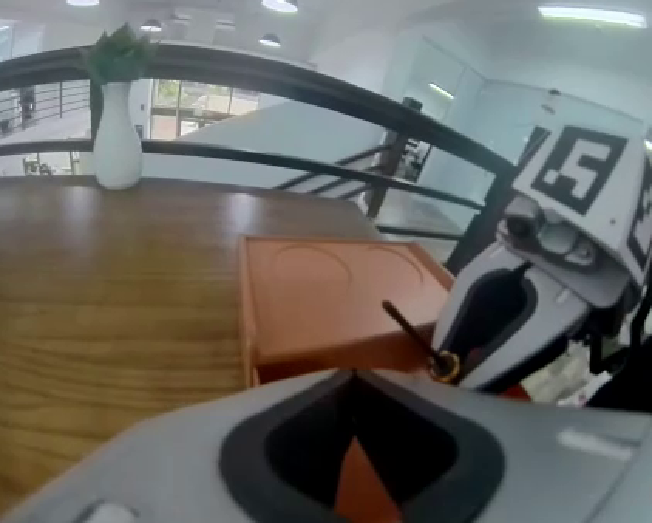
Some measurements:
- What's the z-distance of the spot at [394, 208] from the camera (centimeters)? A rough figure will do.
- ~351 centimeters
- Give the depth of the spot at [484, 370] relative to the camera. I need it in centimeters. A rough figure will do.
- ~12 centimeters
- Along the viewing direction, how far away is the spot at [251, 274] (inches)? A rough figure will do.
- ~8 inches
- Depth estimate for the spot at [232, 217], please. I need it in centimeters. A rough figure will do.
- ~41 centimeters
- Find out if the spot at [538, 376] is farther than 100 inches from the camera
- No
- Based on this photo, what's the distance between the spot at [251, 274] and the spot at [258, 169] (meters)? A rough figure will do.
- ~2.06 meters
